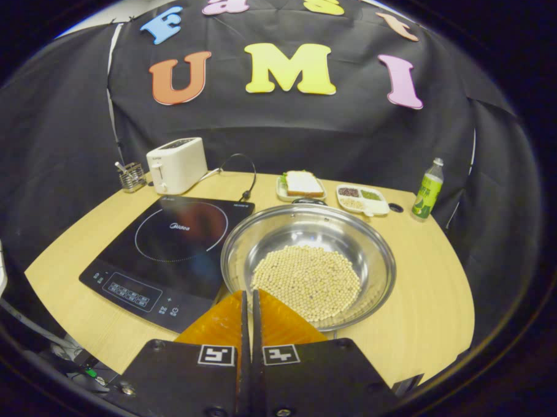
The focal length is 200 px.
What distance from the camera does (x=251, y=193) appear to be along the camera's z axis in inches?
24.05

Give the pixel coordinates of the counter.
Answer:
(423, 309)

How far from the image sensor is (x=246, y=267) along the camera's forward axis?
0.317 m

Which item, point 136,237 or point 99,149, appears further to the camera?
point 99,149

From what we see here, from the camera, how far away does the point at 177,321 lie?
0.185 m

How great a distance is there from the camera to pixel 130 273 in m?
0.232

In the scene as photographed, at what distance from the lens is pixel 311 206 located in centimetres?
39.1

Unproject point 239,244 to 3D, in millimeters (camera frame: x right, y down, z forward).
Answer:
(-65, 68, 322)

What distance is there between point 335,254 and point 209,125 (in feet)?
2.466

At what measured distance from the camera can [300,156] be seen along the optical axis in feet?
2.612

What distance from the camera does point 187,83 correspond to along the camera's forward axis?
617 mm

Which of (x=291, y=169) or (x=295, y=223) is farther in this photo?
(x=291, y=169)

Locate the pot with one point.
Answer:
(308, 263)

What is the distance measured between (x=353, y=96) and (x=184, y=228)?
80.0 centimetres

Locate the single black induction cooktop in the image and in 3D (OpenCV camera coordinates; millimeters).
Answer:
(172, 253), at (-178, 87, 289)

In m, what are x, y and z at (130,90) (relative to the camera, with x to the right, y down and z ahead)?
(-0.649, -0.657, 0.558)

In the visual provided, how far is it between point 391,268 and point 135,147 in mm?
1113

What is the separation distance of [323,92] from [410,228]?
0.632 m

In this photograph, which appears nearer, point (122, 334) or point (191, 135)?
point (122, 334)

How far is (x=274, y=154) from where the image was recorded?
0.801 metres
